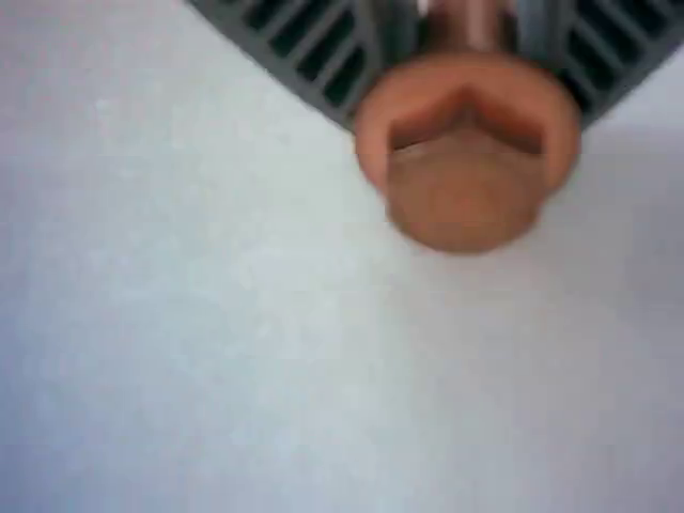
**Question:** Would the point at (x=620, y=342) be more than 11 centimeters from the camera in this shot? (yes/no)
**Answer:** Yes

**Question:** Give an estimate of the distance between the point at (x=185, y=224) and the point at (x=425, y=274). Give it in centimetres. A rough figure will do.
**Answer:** Measured point to point, the point at (x=185, y=224) and the point at (x=425, y=274) are 6 centimeters apart.

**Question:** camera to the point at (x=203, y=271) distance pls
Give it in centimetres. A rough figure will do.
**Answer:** The camera's distance to the point at (x=203, y=271) comes out to 12 centimeters.

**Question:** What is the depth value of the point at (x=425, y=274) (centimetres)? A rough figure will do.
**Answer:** The point at (x=425, y=274) lies at roughly 12 centimeters from the camera.

